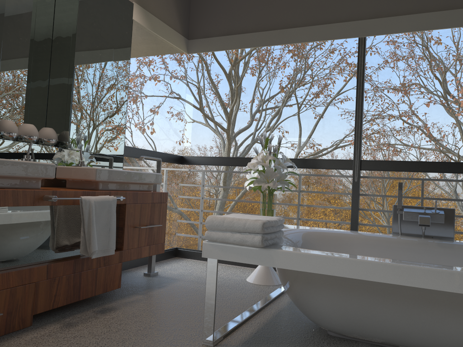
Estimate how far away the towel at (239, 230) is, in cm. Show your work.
Edges: (205, 226), (283, 233)
Actual span ~ 40.0 cm
Span in the image = sqrt((283 - 205)**2 + (233 - 226)**2) = 78 px
Focal length ~ 400 px
Distance from the camera = focal length * actual span / span in the image = 400 * 40.0 / 78 = 205.1 cm
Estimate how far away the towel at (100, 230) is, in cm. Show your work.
Edges: (97, 195), (97, 257)
Actual span ~ 36.8 cm
Span in the image = 257 - 195 = 62 px
Distance from the camera = focal length * actual span / span in the image = 400 * 36.8 / 62 = 237.4 cm
